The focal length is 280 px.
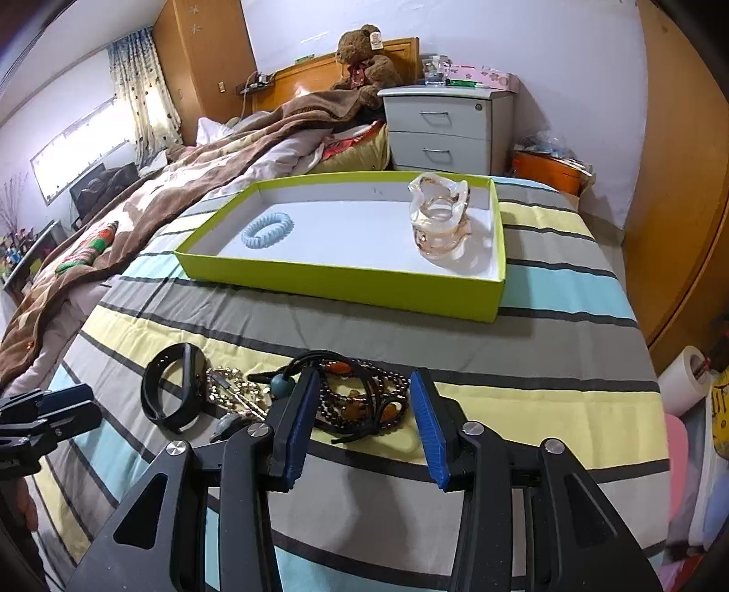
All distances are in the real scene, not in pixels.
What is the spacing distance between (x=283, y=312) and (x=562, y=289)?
202 mm

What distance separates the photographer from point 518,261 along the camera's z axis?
19.0 cm

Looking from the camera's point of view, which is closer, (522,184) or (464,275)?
(464,275)

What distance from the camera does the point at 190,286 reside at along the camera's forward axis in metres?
0.238

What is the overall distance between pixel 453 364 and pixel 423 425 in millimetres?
61

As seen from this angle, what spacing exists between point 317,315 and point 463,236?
0.393 ft

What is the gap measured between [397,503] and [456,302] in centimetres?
11.0

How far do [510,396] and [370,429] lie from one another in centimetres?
7.3

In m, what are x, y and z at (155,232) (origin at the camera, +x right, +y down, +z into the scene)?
(-0.493, -0.176, 0.518)

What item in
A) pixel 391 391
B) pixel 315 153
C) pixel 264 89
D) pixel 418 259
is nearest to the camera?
pixel 391 391

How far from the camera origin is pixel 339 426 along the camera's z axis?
0.127 m

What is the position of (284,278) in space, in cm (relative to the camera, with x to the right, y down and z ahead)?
(-5.4, -1.9, 19.0)

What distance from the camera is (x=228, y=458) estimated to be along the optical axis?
2.44 inches

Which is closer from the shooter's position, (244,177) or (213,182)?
(244,177)

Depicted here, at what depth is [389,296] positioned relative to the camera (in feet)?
0.552

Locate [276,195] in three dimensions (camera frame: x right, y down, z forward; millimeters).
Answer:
(-107, -138, 319)

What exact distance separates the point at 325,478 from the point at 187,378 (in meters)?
0.101

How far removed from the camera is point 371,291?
0.171 metres

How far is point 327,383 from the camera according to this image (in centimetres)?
14.2

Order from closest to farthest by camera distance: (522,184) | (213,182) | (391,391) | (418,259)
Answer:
(391,391) < (418,259) < (522,184) < (213,182)

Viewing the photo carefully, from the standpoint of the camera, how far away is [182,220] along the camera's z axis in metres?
0.379

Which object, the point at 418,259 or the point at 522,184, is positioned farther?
the point at 522,184

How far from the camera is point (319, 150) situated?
825 millimetres
